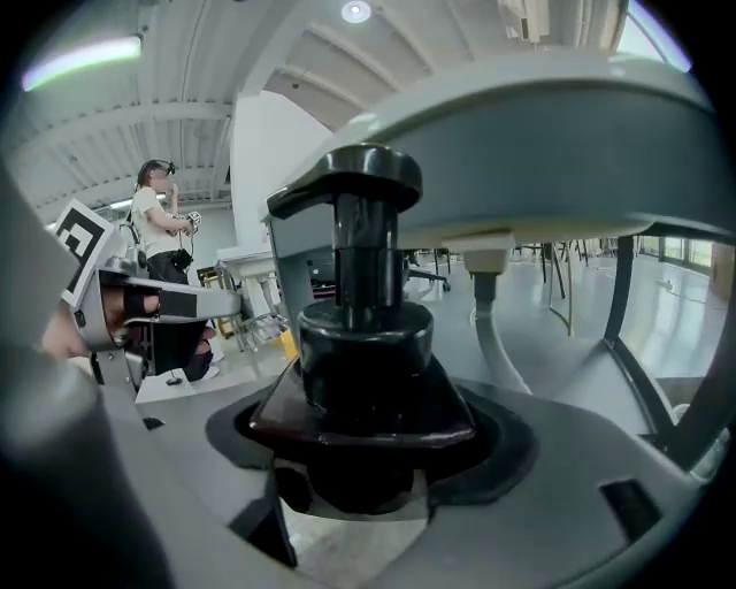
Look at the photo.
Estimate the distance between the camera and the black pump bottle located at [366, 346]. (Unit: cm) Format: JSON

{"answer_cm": 5.9}

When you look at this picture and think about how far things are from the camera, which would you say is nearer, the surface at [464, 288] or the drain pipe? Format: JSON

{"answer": "drain pipe"}

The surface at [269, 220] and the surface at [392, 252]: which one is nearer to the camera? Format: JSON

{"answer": "surface at [392, 252]"}

